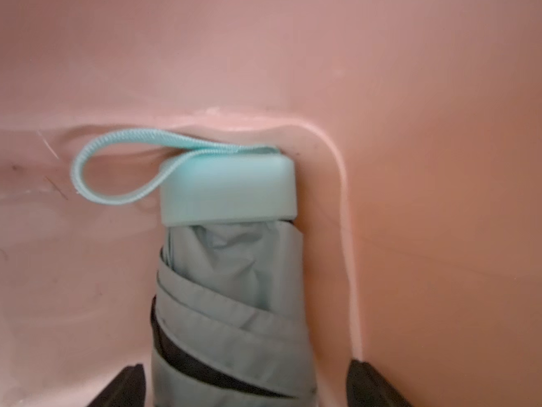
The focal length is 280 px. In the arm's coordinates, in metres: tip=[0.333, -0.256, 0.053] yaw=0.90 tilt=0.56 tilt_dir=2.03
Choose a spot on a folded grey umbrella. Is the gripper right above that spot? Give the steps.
Folded grey umbrella: at (233, 307)
Where the gripper would land: (246, 374)
Offset right in the picture ~ -0.005 m
Offset up in the picture ~ 0.022 m
Picture right, in the arm's axes = (cos(yaw), sin(yaw)) = (cos(0.90), sin(0.90)) = (0.622, 0.783)
Picture up, in the arm's axes = (-sin(yaw), cos(yaw)) = (-0.783, 0.622)
Move = offset right * picture right + offset up * picture up = -0.005 * (0.622, 0.783) + 0.022 * (-0.783, 0.622) = (-0.020, 0.010) m
New position = tip + move = (0.333, -0.256) + (-0.020, 0.010) = (0.313, -0.246) m
Length of the move = sqrt((-0.020)**2 + 0.010**2) = 0.022 m
Lined up (within 0.02 m)? 0.022 >= 0.02, so no
